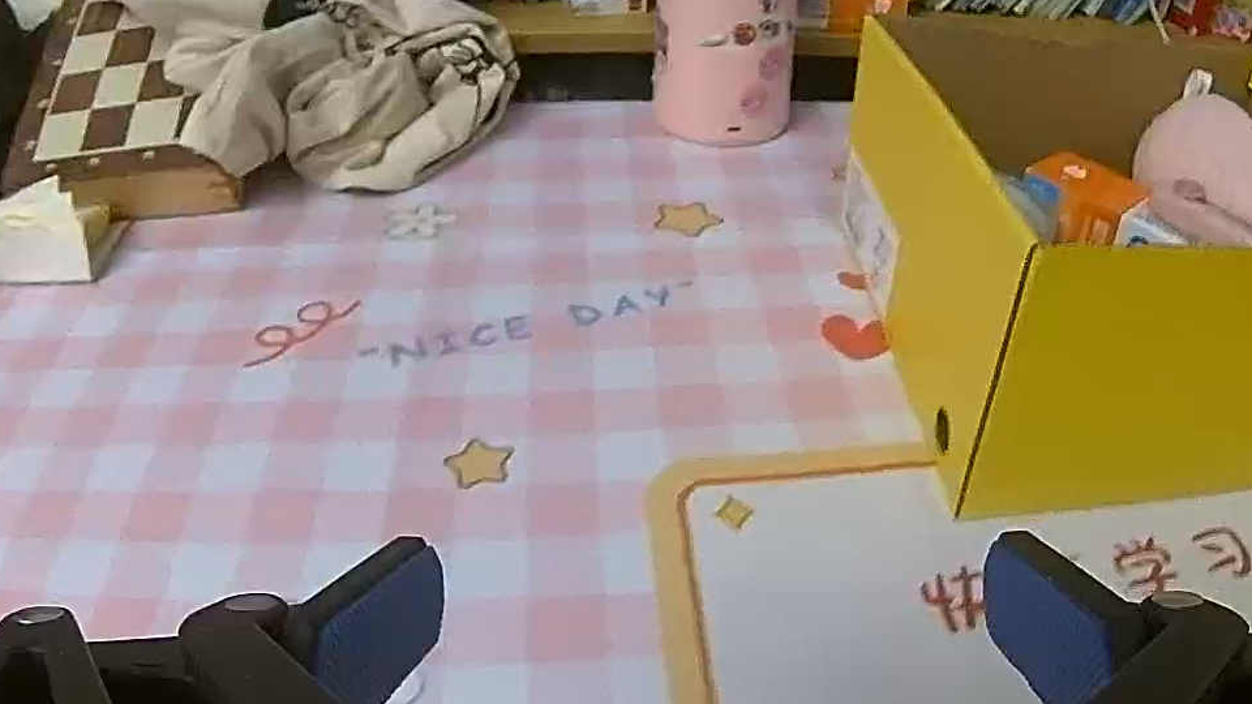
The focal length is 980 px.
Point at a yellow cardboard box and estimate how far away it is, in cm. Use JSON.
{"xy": [1212, 353], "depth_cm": 30.9}
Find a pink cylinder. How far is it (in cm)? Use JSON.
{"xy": [729, 1], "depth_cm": 53.2}
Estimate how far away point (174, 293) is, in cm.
43.4
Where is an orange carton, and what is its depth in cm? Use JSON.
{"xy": [1081, 197], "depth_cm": 44.8}
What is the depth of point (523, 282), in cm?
45.8
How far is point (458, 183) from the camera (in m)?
0.532
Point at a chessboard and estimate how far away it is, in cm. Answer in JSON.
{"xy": [116, 93], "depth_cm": 47.5}
